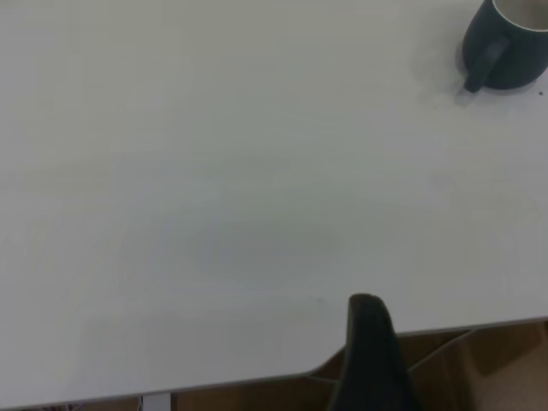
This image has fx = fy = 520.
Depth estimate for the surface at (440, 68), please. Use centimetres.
Approximately 56.7 cm.
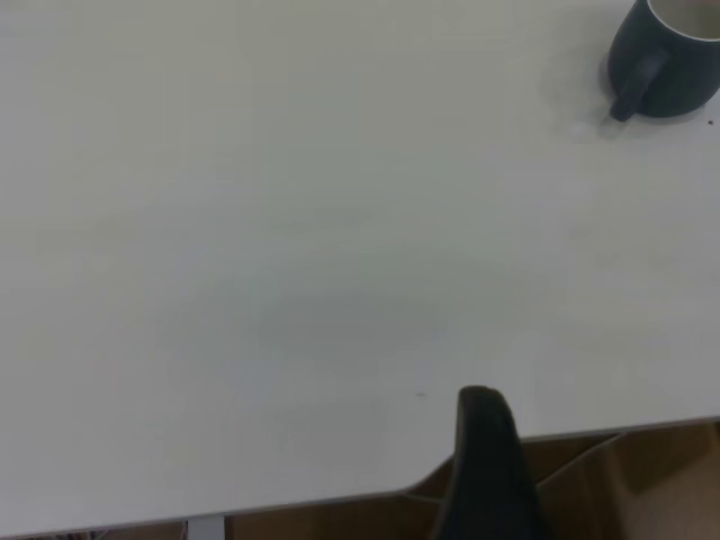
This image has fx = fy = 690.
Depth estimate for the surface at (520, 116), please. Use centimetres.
Approximately 55.7 cm.
